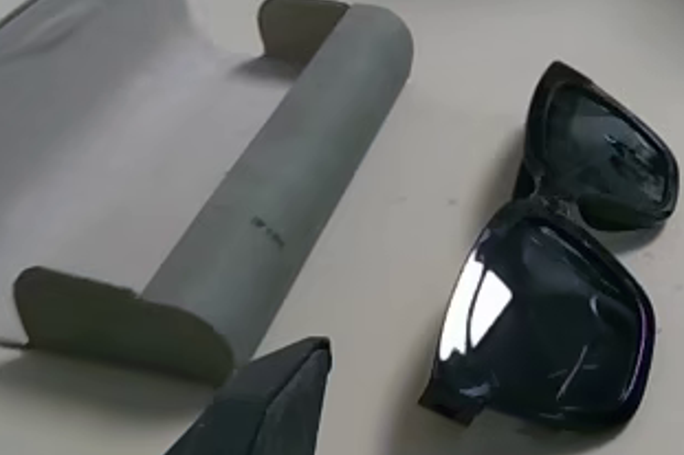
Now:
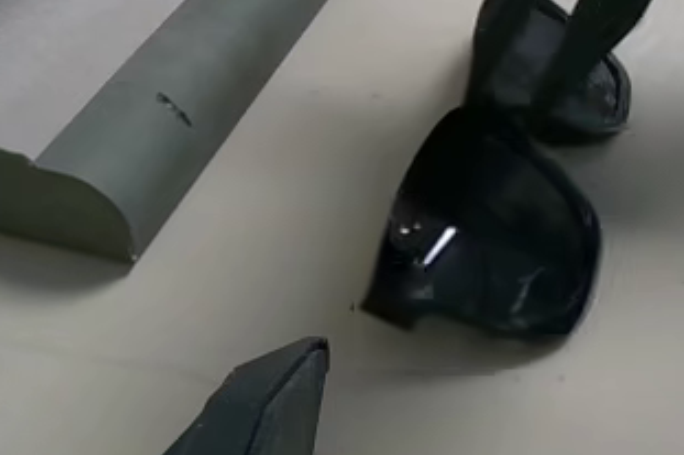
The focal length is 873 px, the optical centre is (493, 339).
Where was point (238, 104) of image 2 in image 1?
[320, 218]
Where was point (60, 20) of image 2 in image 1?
[138, 142]
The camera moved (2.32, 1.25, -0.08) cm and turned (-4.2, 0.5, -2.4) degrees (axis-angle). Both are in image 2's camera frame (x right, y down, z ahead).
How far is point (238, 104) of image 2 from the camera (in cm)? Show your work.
In image 1: (320, 218)
Lens distortion: small
With the camera's turn undone = (320, 218) rotated by (4.2, -0.5, 2.4) degrees = (316, 144)
Shift in x = 316 - 238 = 78 px
Pixels from centre = 316 - 493 = -177 px
Depth = (focal length * move right - pixels from centre * move ahead) / shift = (873 * 2.32 - (-177) * (-0.08)) / 78 = (2025.36 - 14.16) / 78 = 2011.2 / 78 = 25.8 cm
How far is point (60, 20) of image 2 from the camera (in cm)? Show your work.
In image 1: (138, 142)
Lens distortion: small
With the camera's turn undone = (138, 142) rotated by (4.2, -0.5, 2.4) degrees = (132, 57)
Shift in x = 132 - 60 = 72 px
Pixels from centre = 132 - 493 = -361 px
Depth = (focal length * move right - pixels from centre * move ahead) / shift = (873 * 2.32 - (-361) * (-0.08)) / 72 = (2025.36 - 28.88) / 72 = 1996.48 / 72 = 27.7 cm
